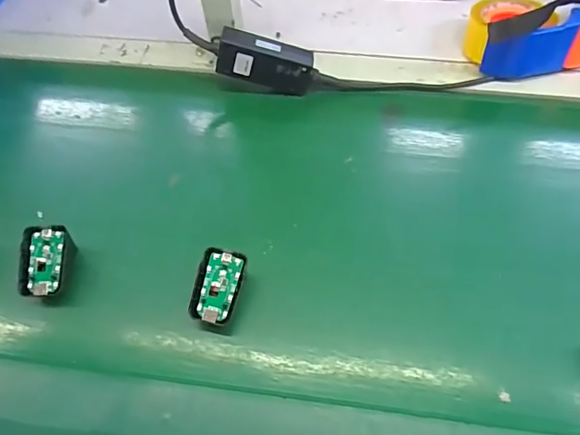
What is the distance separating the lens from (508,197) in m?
0.562

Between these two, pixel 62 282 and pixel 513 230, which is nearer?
pixel 62 282

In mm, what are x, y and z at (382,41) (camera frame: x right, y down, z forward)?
(131, -248, 646)

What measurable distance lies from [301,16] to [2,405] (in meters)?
0.610

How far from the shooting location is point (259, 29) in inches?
26.09

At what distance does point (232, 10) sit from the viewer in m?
0.568

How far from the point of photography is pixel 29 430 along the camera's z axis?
392 mm

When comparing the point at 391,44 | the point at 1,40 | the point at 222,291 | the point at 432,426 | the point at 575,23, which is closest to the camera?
the point at 432,426

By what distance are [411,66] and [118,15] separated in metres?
0.480

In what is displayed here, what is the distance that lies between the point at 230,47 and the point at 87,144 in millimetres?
216

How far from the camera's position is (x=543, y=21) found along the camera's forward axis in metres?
0.556

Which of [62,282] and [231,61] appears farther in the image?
[231,61]

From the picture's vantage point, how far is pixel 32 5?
0.721 metres

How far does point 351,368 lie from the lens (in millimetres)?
410

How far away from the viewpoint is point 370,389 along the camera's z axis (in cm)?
39.8

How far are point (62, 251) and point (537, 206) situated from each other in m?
0.540

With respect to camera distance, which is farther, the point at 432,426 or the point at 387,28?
the point at 387,28

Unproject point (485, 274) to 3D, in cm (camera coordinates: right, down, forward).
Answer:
(25.0, 7.4, 57.8)

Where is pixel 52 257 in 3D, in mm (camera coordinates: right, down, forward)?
(-233, 40, 452)

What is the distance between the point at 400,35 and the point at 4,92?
1.899 feet

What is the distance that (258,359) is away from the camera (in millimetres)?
416

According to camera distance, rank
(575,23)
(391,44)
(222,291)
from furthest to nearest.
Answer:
(391,44), (575,23), (222,291)

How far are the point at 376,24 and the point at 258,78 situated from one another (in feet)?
0.718
